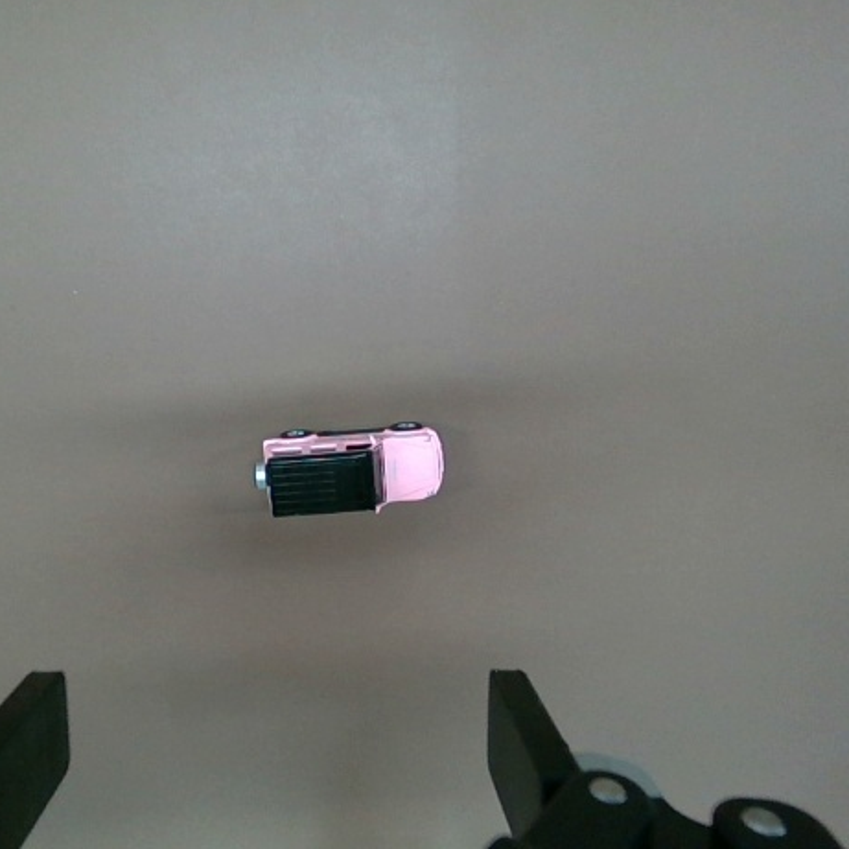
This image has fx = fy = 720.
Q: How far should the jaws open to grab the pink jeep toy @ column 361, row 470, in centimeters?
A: 5.1 cm
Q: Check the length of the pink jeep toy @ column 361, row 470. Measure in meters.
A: 0.120 m
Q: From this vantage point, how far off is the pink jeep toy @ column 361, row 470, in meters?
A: 0.447 m
